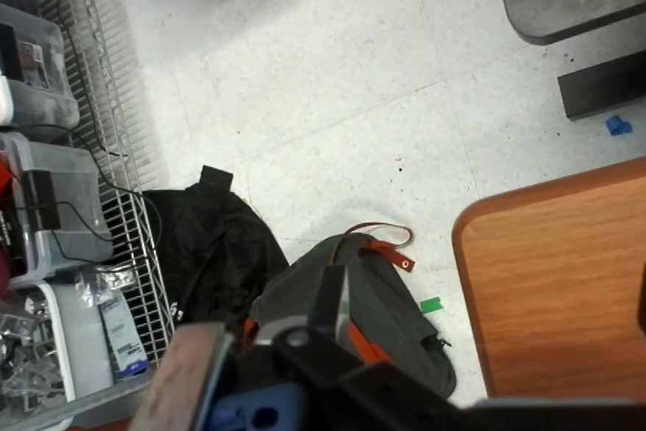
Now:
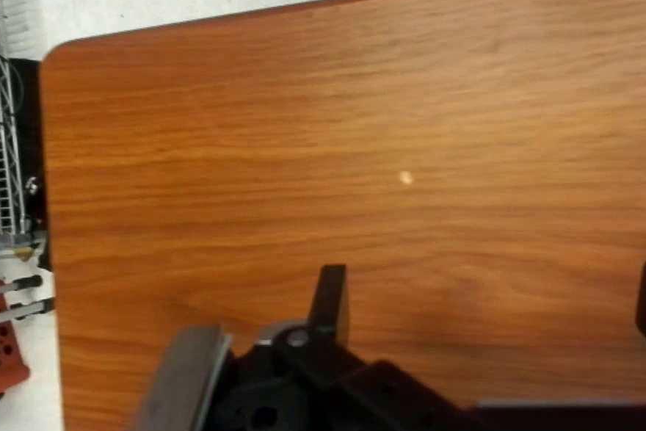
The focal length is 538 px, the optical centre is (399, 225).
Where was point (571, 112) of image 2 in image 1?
out of view
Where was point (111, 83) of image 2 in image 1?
[550, 246]
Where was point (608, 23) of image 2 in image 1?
out of view
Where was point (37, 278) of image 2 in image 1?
hidden
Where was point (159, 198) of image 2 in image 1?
[640, 370]
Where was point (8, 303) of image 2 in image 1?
out of view
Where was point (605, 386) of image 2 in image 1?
out of view
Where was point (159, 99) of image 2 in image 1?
[623, 256]
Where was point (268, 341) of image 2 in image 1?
on the gripper
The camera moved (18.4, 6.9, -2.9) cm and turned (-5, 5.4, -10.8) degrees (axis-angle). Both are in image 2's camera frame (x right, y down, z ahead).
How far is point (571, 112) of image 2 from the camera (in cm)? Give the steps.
Match in image 1: out of view, so can't triangulate
Depth: about 20.6 cm
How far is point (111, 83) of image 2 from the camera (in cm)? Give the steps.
Match in image 1: (550, 246)
Lens distortion: small
Without the rotation = (550, 246) rotated by (5, -5.4, 10.8) degrees = (495, 222)
Disparity in x = 495 - 111 = 384 px
Pixels from centre = 495 - 399 = 96 px
Depth = (focal length * move right - pixels from centre * move ahead) / disparity = (538 * 18.4 - 96 * (-2.9)) / 384 = (9899.2 - (-278.4)) / 384 = 10177.6 / 384 = 26.5 cm
